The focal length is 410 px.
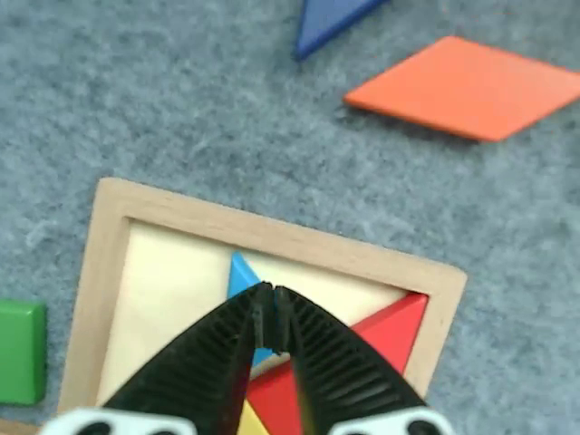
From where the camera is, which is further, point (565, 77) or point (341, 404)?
point (565, 77)

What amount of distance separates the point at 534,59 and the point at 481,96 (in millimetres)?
25

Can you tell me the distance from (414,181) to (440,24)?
0.049 m

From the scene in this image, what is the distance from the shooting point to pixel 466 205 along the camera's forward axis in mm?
137

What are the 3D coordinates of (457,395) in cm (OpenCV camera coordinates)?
(5.6, 6.4, 14.7)

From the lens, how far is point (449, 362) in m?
0.145

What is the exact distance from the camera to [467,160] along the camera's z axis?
134 mm

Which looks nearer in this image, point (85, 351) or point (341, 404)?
point (341, 404)

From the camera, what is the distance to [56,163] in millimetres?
138

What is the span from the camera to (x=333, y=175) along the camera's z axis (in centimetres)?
13.6

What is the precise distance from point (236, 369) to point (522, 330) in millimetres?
105

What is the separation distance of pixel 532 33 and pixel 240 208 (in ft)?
0.354

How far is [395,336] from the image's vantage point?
0.442ft

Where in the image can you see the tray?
[271, 229]

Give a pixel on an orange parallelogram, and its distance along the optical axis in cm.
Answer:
(467, 85), 12.1 cm

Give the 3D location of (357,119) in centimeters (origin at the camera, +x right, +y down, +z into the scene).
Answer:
(1.8, -3.2, 13.3)

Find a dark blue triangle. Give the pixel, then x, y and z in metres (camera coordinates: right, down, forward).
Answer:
(330, 19), at (0.008, -0.057, 0.118)

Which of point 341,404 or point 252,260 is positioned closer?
point 341,404

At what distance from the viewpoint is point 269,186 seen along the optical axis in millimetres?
137

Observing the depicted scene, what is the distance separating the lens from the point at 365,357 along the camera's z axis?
9.2cm
